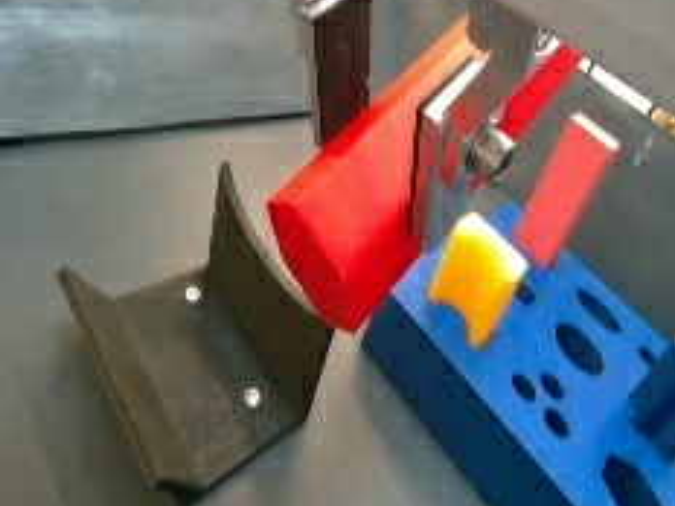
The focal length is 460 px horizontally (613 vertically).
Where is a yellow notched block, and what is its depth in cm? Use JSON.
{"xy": [472, 274], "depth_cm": 32.2}
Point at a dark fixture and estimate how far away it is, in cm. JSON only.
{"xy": [181, 356], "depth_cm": 28.7}
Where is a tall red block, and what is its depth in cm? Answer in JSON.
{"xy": [562, 181], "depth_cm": 39.8}
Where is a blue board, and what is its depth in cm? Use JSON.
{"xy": [580, 426], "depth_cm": 30.9}
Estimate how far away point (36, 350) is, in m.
0.27
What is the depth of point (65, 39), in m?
0.38
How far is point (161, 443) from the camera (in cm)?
23.0
